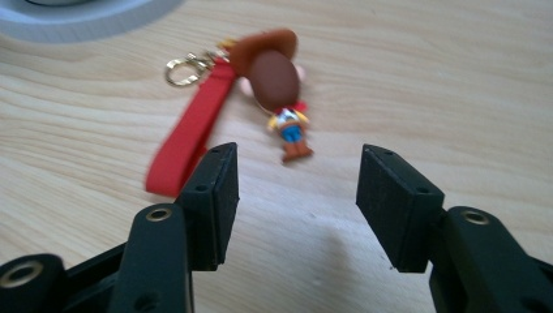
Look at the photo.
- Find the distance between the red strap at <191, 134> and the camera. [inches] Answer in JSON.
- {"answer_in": 5.4}
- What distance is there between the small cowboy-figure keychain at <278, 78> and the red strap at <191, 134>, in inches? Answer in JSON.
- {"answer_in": 2.0}
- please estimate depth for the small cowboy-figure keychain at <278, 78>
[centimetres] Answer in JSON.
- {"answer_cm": 14.3}
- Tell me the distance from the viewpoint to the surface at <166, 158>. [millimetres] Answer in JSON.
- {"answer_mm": 129}
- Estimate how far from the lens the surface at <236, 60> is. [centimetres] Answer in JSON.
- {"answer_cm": 15.5}
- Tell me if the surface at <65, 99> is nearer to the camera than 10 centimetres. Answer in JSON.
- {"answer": false}
